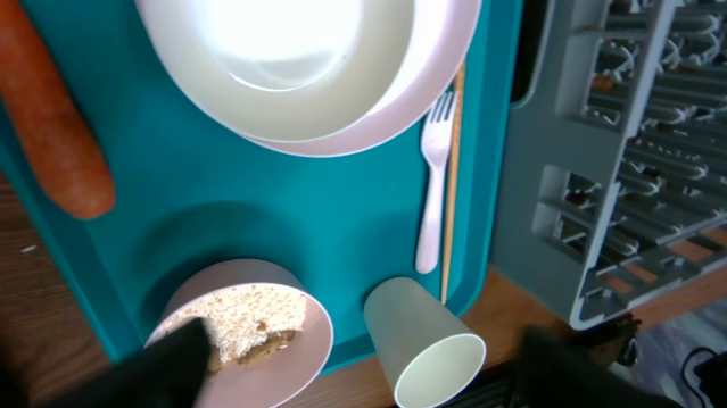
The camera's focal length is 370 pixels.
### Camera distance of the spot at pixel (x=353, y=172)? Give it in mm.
Relative to the camera, the spot at pixel (x=353, y=172) sits at a depth of 264 millimetres.

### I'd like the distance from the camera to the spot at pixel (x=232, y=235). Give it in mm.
The spot at pixel (x=232, y=235) lies at roughly 249 millimetres from the camera.

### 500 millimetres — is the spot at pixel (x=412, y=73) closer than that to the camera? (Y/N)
Y

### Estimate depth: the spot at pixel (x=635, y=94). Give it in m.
In camera coordinates, the spot at pixel (x=635, y=94) has a depth of 0.198 metres.

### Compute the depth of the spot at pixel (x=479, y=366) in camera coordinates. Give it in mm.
The distance from the camera to the spot at pixel (x=479, y=366) is 282 millimetres.

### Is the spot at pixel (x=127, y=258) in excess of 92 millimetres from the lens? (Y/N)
Y

